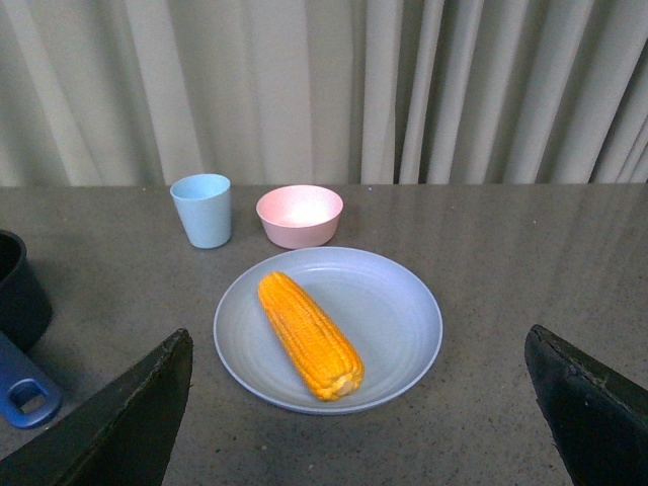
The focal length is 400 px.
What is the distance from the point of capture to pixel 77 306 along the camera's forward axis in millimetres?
456

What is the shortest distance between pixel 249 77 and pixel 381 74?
0.205 metres

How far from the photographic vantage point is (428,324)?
0.401 m

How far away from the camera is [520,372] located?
0.375 m

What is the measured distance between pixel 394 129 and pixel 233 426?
1.670 ft

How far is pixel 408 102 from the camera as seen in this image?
64.6cm

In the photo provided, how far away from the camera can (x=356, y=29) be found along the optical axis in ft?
1.961

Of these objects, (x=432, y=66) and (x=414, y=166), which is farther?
(x=414, y=166)

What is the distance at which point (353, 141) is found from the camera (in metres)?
0.703

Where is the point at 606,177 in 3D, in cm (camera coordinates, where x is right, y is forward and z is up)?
(49.7, 70.2, 12.4)

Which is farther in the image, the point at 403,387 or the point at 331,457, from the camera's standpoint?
the point at 403,387

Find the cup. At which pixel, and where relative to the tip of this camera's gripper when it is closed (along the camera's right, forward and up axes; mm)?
(200,210), offset (-165, 411, 70)

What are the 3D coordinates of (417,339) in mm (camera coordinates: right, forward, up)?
(92, 396, -90)

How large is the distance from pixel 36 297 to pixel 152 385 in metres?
0.436

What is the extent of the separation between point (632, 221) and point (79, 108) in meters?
0.897

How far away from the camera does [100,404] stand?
0.071m

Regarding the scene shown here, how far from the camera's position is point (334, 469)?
301 mm

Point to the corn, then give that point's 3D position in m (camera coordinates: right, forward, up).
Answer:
[309, 332], at (-0.013, 0.356, -0.075)

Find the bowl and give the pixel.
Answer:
[299,213]

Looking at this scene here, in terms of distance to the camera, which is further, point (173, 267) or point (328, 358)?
point (173, 267)
